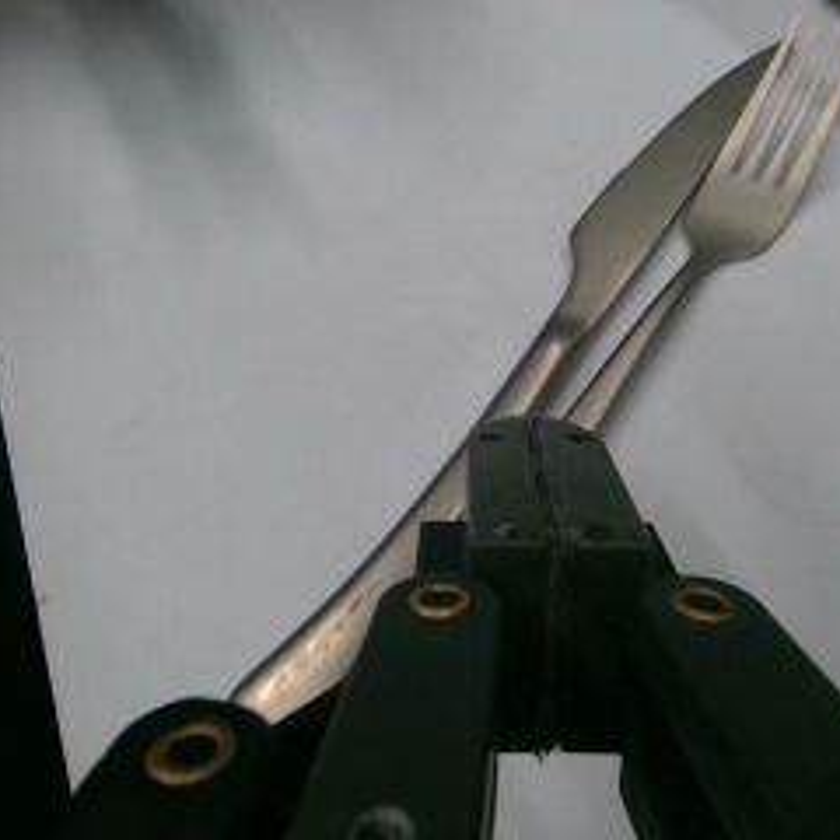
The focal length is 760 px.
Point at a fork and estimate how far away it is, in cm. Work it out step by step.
Location: (764, 166)
Opposite edges: (692, 210), (762, 250)
Size in the image = sqrt((762 - 692)^2 + (250 - 210)^2) = 81 px
Real size ≈ 2.0 cm
Depth = focal length * real size / size in the image = 760 * 2.0 / 81 = 18.8 cm
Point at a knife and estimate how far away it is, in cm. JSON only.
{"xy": [617, 232], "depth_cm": 19.1}
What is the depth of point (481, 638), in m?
0.065
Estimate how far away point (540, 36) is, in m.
0.237
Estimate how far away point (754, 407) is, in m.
0.165
